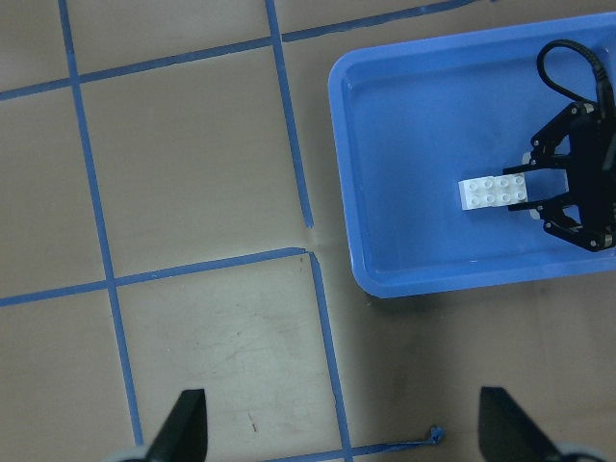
Find the depth of the blue tray at pixel (433,113). Answer in centimeters. A rough figure will do. Answer in JSON.
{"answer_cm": 50}
narrower than 2 cm, the white block at pixel (505,190)? Answer in JSON.
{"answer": false}
Along whichever side is longest, how long is the white block at pixel (505,190)? Answer in centimeters. A rough figure will do. Answer in JSON.
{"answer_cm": 7}
